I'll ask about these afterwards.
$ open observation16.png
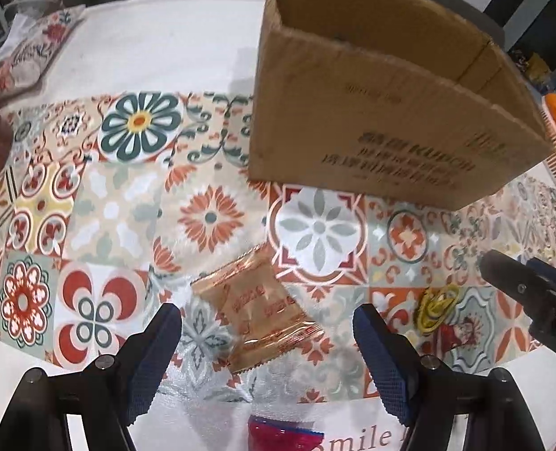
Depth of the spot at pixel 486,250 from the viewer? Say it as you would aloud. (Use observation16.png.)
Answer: Twenty-six centimetres
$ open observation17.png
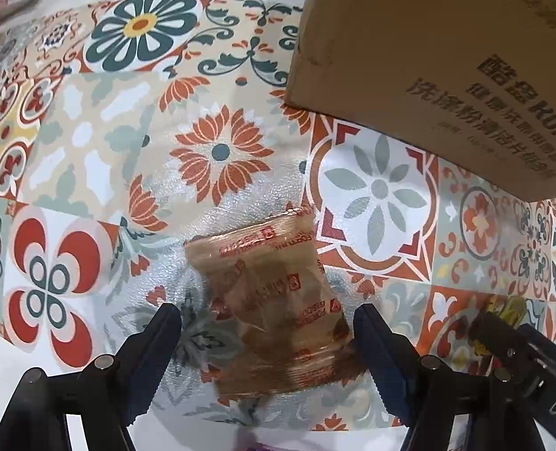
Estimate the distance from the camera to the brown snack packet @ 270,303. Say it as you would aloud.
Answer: Eleven centimetres
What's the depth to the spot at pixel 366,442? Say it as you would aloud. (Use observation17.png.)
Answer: Thirteen centimetres
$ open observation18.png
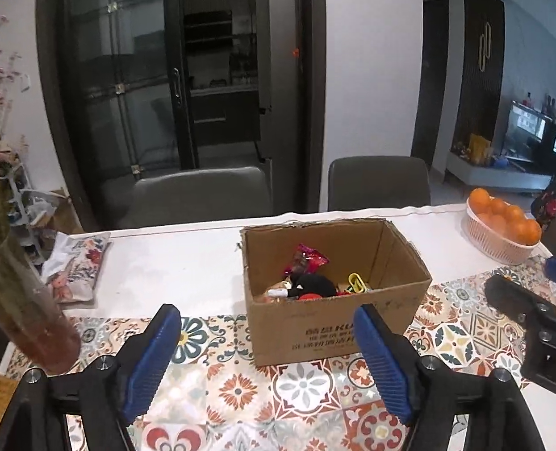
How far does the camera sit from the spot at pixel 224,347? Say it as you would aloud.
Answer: Forty centimetres
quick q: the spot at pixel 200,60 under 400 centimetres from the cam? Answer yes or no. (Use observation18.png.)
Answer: Yes
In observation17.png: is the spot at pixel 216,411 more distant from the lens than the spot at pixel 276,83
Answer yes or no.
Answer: No
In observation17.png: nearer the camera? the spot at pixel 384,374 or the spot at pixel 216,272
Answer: The spot at pixel 384,374
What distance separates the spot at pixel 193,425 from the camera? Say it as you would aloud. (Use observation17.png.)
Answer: Twelve centimetres
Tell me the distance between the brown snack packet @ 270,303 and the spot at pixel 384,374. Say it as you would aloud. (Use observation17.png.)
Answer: Five centimetres
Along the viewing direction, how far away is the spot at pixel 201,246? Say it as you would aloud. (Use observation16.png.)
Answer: Twenty-two centimetres
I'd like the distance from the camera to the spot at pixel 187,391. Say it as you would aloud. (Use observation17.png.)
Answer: Thirteen centimetres
